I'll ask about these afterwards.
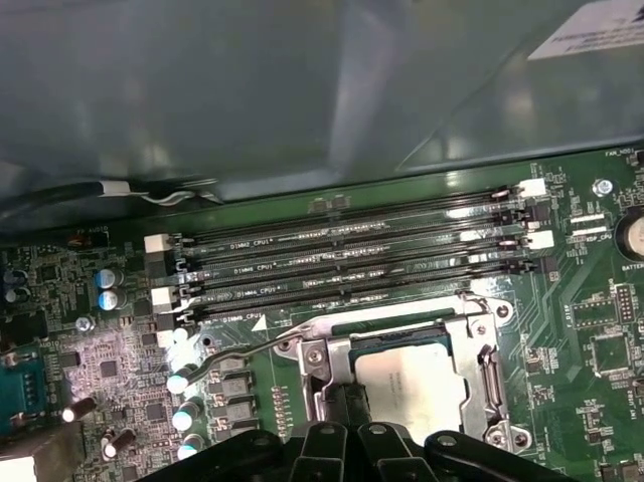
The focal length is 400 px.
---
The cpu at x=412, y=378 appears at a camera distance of 162 mm.
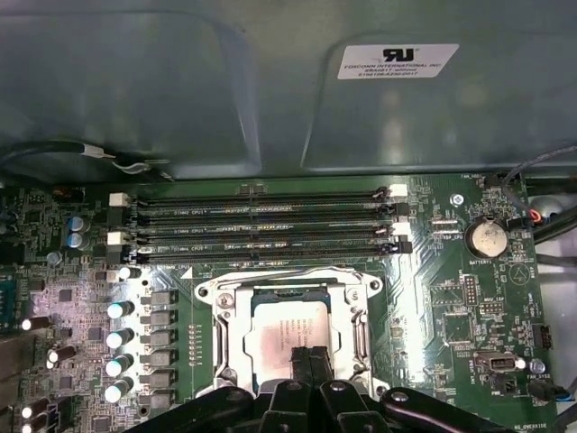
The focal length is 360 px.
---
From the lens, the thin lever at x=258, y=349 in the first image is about 169 mm away.
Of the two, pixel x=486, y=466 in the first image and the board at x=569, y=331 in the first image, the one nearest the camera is pixel x=486, y=466 in the first image.
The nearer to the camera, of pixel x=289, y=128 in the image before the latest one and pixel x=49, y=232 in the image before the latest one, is pixel x=289, y=128 in the image before the latest one.
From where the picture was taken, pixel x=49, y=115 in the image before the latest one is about 72 mm away.
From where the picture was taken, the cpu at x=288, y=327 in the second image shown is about 188 mm away.
